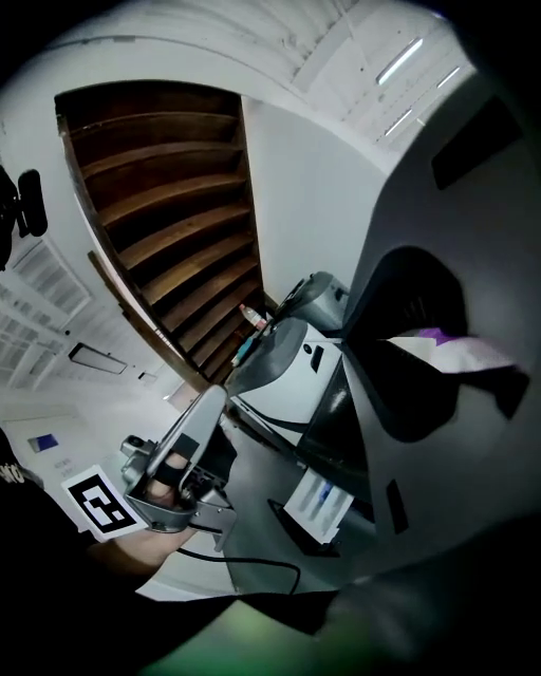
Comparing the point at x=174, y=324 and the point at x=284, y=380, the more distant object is the point at x=174, y=324.
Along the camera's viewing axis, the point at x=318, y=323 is 113.6 centimetres out.
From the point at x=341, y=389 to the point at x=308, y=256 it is 131.4 centimetres.
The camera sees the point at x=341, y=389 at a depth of 44.1 centimetres.
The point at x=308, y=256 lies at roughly 136.8 centimetres from the camera.
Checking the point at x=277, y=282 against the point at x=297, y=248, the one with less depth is the point at x=297, y=248.
